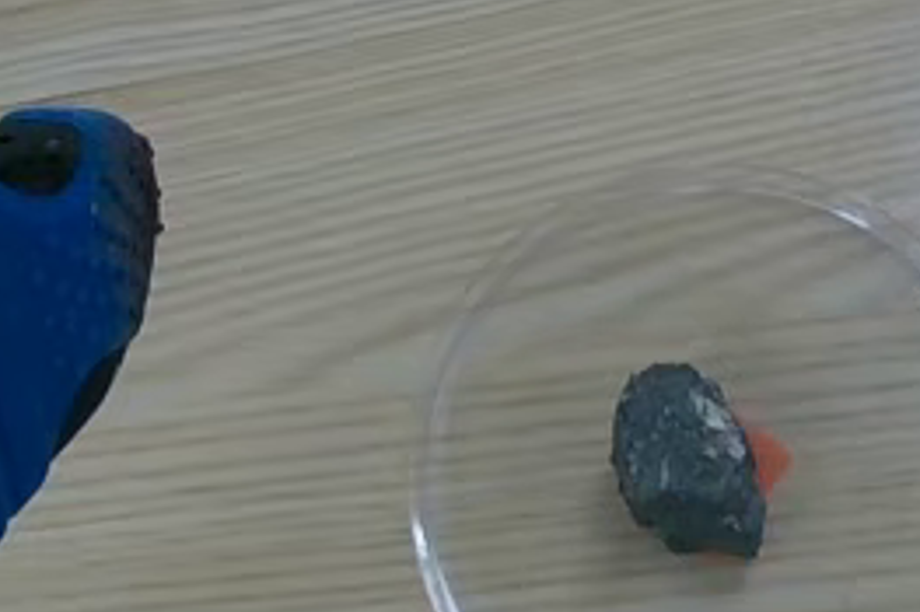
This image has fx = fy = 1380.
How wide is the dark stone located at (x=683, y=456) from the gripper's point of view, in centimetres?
1.9 cm
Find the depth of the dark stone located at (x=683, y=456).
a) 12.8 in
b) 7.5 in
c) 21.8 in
b
